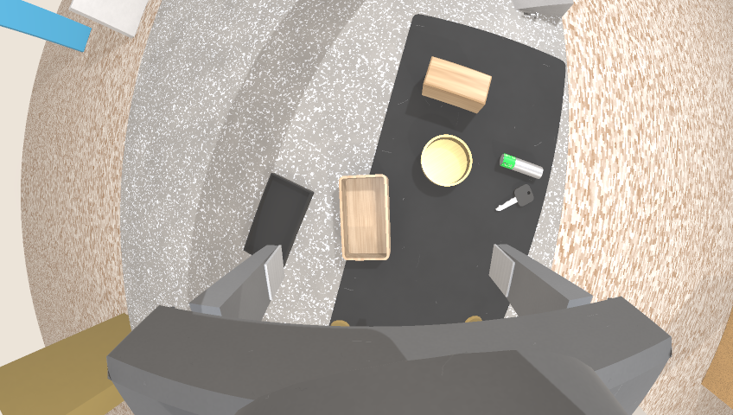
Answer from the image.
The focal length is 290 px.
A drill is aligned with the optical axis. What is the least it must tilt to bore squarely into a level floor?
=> roughly 9°
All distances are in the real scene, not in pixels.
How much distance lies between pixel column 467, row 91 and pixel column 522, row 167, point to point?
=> roughly 101 millimeters
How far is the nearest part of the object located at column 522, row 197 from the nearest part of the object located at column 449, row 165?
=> roughly 50 millimeters
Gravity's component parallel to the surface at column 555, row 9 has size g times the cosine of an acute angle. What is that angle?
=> roughly 1°
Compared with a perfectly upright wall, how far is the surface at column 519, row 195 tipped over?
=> roughly 88°
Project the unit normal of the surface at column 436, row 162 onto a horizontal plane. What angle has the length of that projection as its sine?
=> roughly 0°
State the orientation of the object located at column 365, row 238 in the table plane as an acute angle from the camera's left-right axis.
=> roughly 88°
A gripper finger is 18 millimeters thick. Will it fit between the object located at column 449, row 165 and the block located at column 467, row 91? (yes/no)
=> yes
